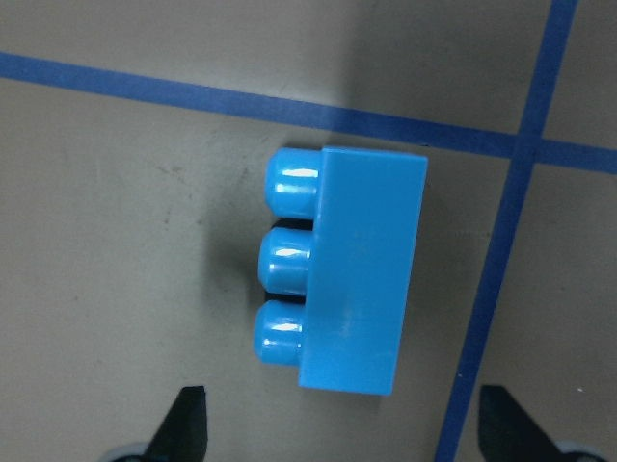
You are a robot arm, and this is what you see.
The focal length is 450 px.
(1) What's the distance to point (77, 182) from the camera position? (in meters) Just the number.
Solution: 0.192
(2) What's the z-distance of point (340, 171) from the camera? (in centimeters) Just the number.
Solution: 16.0
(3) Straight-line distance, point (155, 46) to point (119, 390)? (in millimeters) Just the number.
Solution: 157
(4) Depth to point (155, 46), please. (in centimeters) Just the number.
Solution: 17.9
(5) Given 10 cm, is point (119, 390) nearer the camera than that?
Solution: No.
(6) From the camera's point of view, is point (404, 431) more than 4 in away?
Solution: Yes.
